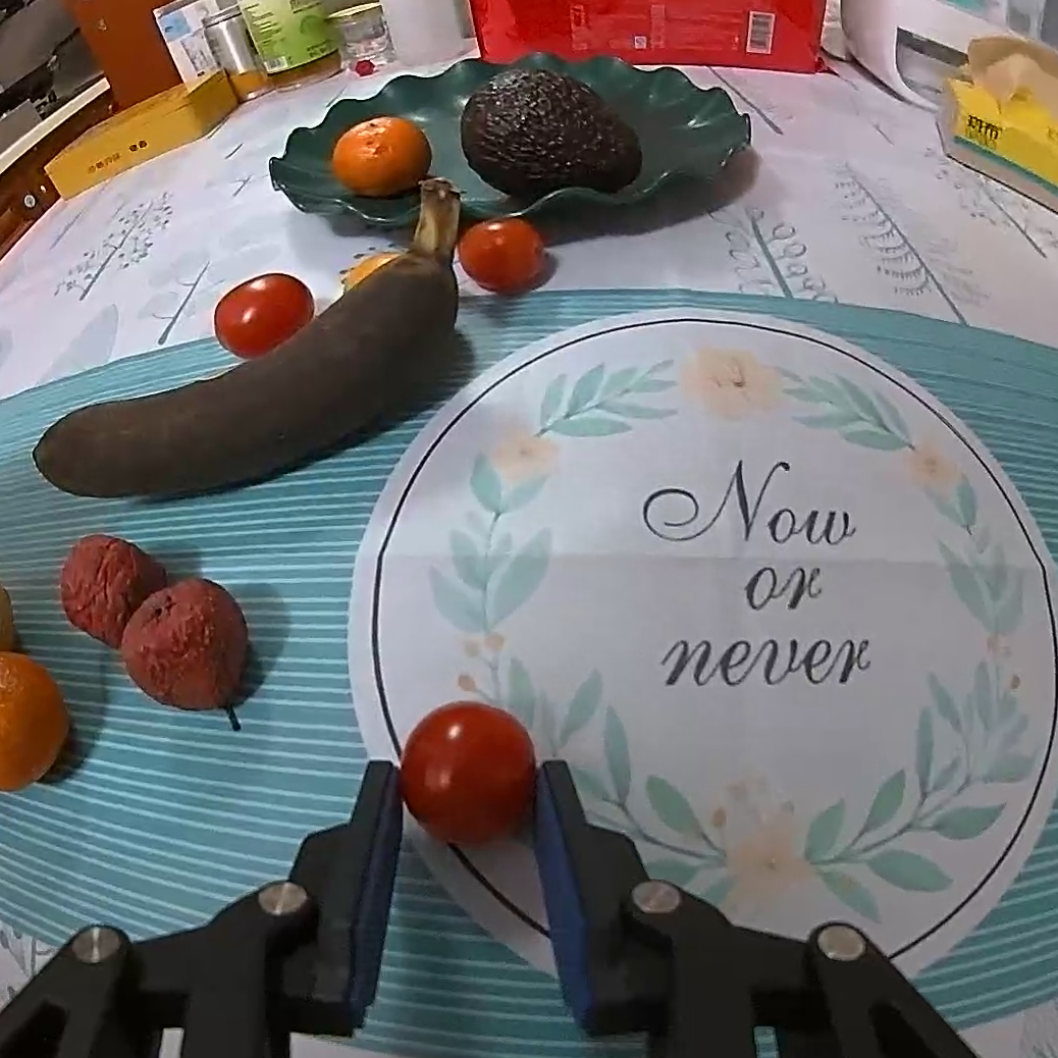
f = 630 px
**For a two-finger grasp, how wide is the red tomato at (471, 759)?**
The real width of the red tomato at (471, 759) is roughly 2.5 centimetres.

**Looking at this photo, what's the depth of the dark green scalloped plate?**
Relative to the camera, the dark green scalloped plate sits at a depth of 22.2 centimetres.

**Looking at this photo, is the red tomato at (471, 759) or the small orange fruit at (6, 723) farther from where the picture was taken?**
Checking the red tomato at (471, 759) against the small orange fruit at (6, 723), the farther from the camera turns out to be the small orange fruit.

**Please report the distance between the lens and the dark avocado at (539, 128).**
The camera is separated from the dark avocado at (539, 128) by 17.6 centimetres.

